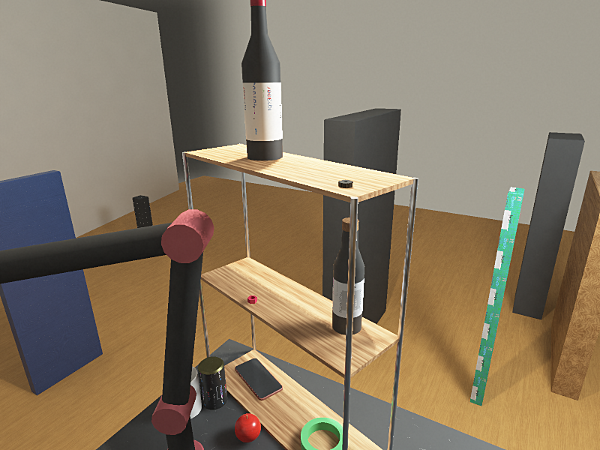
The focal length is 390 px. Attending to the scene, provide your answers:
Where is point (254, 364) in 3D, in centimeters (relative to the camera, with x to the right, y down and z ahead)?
(-13.3, 41.0, 115.6)

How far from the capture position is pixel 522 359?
8.131ft

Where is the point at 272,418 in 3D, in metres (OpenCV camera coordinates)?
(-0.068, 0.483, 0.984)

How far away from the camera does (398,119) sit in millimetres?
2463

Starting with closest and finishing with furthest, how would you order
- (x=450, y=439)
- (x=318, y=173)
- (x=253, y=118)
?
1. (x=318, y=173)
2. (x=253, y=118)
3. (x=450, y=439)

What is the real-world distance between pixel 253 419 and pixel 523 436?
170.2cm

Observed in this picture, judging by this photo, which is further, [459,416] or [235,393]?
[459,416]

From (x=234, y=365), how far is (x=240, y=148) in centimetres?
64.0

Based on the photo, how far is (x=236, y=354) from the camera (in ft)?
4.023

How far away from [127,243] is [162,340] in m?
2.298

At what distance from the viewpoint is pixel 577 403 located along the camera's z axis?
214.4 cm

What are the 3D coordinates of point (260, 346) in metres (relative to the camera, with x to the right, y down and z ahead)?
(-0.262, 0.811, 2.627)

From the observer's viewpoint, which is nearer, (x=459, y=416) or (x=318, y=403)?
(x=318, y=403)

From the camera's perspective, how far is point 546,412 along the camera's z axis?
6.858ft

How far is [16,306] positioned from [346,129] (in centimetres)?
193.8

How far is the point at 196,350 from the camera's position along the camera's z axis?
8.530 ft

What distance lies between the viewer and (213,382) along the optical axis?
989 mm

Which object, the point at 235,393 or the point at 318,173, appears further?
the point at 235,393

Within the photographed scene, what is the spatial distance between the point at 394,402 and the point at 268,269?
0.438 meters

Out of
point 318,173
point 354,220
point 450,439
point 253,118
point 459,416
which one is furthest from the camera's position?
point 459,416

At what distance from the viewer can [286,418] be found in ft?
3.234

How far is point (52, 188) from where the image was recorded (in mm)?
2125

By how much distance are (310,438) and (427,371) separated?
5.525 feet
